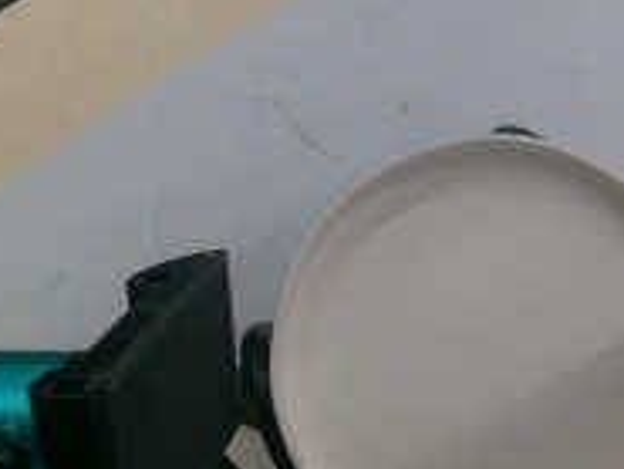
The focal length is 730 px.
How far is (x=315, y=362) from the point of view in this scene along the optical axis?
0.304 ft

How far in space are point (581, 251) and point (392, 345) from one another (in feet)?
0.090

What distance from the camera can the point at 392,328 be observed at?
0.093 m

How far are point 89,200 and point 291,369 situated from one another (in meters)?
0.229

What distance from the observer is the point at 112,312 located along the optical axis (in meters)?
0.296

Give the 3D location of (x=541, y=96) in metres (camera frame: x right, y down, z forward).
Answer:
(0.094, -0.057, 0.294)

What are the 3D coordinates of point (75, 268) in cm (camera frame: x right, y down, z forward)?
(-9.0, 1.4, 30.0)

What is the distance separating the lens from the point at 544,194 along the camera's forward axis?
9.3cm

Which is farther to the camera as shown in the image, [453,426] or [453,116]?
[453,116]

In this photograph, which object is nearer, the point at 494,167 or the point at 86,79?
the point at 494,167

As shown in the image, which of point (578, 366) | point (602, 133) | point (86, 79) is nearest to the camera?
point (578, 366)

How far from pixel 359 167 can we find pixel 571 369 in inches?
8.36

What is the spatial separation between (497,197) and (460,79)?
21.5cm

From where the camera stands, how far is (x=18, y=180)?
0.310 meters

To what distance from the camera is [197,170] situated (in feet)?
0.993

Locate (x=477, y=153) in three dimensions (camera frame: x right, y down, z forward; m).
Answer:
(0.021, -0.010, 0.093)

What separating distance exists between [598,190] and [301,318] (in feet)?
0.137

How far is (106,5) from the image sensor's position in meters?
0.338

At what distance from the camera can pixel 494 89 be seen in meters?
0.296

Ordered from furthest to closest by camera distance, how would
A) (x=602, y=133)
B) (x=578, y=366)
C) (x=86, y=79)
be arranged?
(x=86, y=79)
(x=602, y=133)
(x=578, y=366)

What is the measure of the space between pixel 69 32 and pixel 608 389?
304 mm

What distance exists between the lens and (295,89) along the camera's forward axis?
30.4 cm
